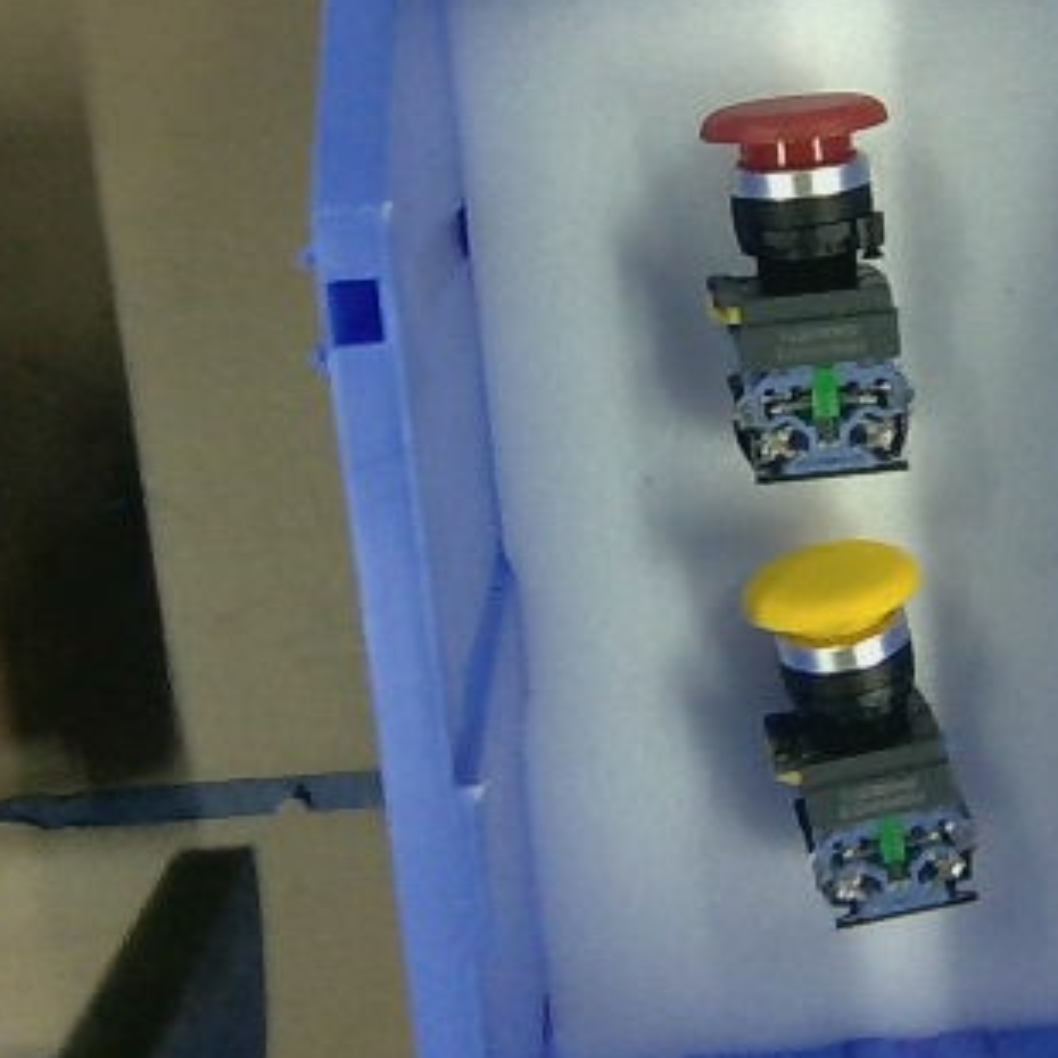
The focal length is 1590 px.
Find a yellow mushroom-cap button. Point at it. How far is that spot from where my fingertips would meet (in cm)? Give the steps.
Where the fingertips would meet: at (734, 878), depth ≈ 16.0 cm
Yellow mushroom-cap button: at (827, 595), depth ≈ 34.1 cm
Forward = object depth − fingertip depth = 34.1 − 16.0 = 18.1 cm
Right of the fingertips ≈ 3.3 cm
Down from the fingertips ≈ 0.4 cm
Distance = √(forward² + right² + down²) = √(18.1² + 3.3² + 0.4²) = 18.4 cm
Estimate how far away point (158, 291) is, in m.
0.385
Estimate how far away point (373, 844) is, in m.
0.406
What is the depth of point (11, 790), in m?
0.404
